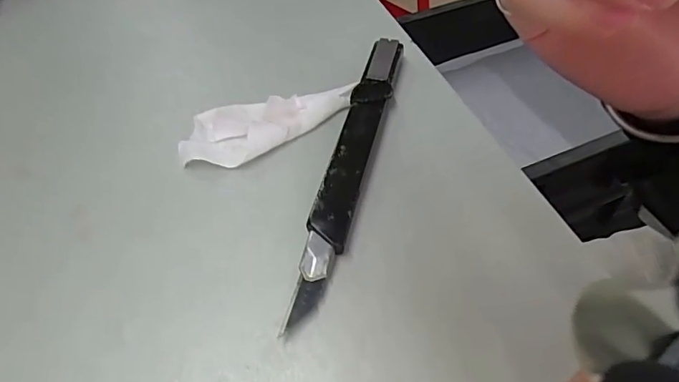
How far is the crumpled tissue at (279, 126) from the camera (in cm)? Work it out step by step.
Opposite edges: (179, 143), (349, 105)
Physical size parallel to the image plane ≈ 7.7 cm
Size in the image = √((349 − 179)² + (143 − 105)²) = 174 px
Focal length ≈ 460 px
Depth = focal length × physical size / size in the image = 460 × 7.7 / 174 = 20.4 cm
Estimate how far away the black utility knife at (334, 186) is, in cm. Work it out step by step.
Opposite edges: (381, 38), (289, 335)
Physical size parallel to the image plane ≈ 12.8 cm
Size in the image = √((381 − 289)² + (335 − 38)²) = 311 px
Depth = focal length × physical size / size in the image = 460 × 12.8 / 311 = 18.9 cm
